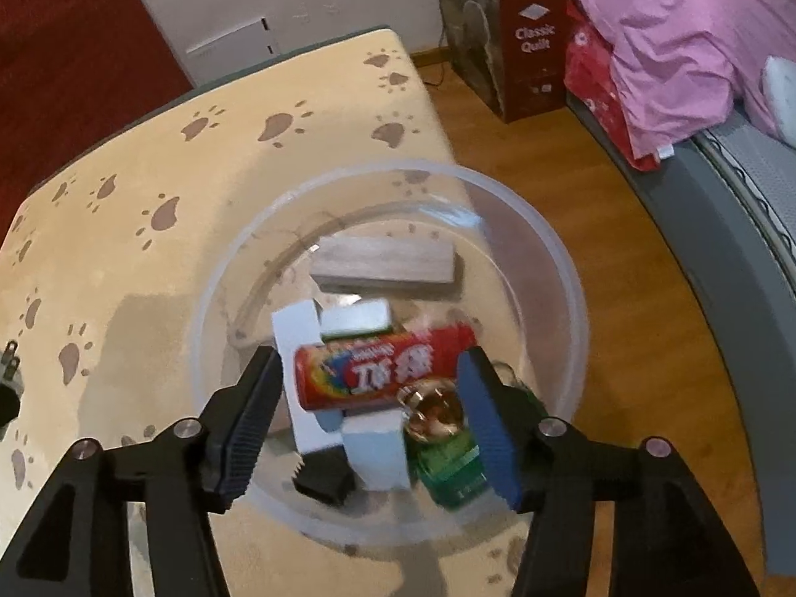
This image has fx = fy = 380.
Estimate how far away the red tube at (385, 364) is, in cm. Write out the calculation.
True size: about 3.4 cm
Opposite edges: (381, 335), (392, 405)
Size in the image = sqrt((392 - 381)^2 + (405 - 335)^2) = 71 px
Distance = focal length * true size / size in the image = 380 * 3.4 / 71 = 18.2 cm
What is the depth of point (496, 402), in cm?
8.5
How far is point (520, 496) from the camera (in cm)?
6.0
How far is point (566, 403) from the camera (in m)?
0.15
